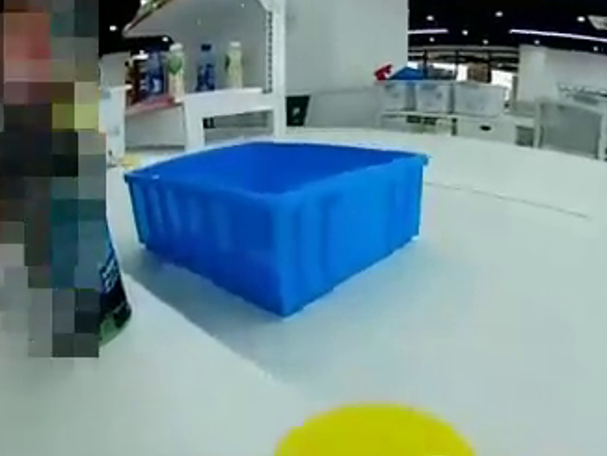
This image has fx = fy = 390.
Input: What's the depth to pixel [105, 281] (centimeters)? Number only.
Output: 21.6
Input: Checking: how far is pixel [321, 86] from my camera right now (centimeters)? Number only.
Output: 294.1
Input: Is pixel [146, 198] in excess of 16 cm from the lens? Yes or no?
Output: Yes.
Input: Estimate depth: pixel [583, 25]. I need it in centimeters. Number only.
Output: 426.1
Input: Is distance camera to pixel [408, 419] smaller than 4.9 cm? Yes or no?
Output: No.
